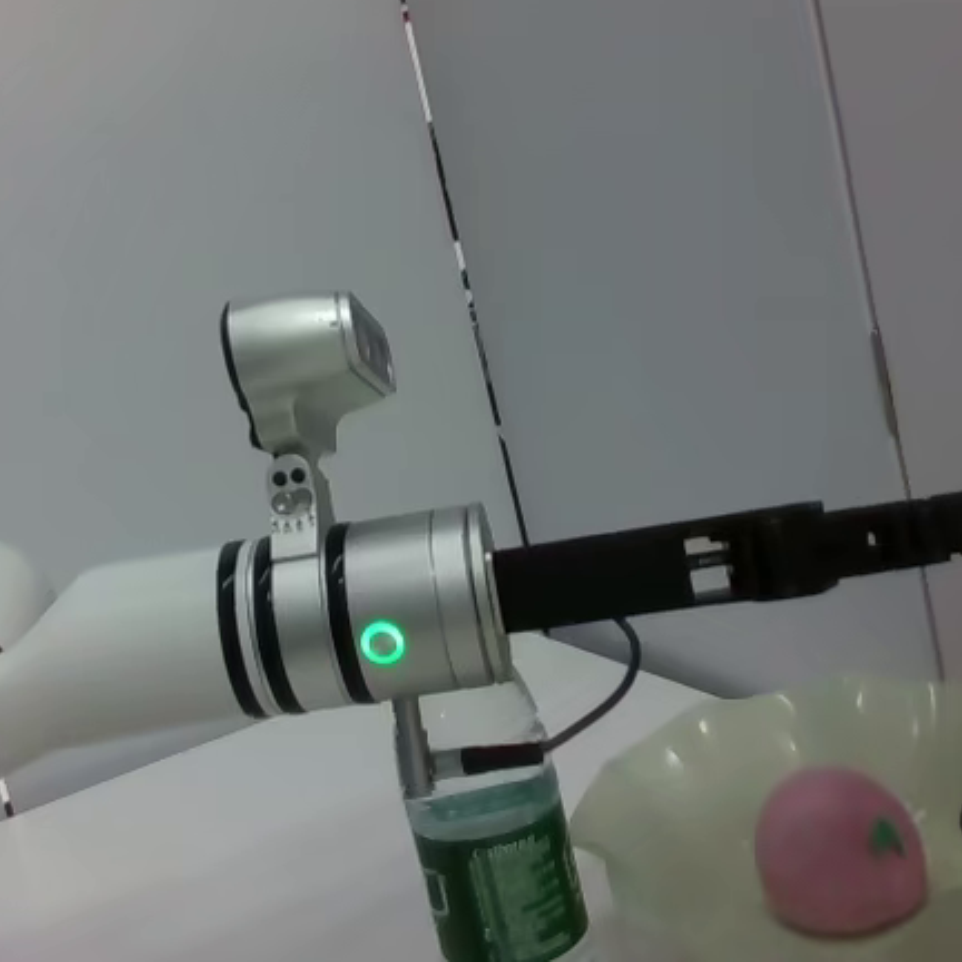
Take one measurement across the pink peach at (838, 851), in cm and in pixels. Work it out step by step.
Actual size ≈ 6.2 cm
Edge pixels: (756, 851), (923, 851)
Size in pixels = 923 - 756 = 167 px
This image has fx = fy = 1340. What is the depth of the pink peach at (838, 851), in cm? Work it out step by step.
Distance from the camera = focal length × actual size / size in pixels = 1340 × 6.2 / 167 = 49.7 cm
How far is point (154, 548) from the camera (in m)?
0.900
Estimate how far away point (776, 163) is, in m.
0.632
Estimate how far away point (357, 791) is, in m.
0.768
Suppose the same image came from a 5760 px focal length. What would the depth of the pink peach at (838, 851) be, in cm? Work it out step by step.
Distance from the camera = focal length × actual size / size in pixels = 5760 × 6.2 / 167 = 213.8 cm
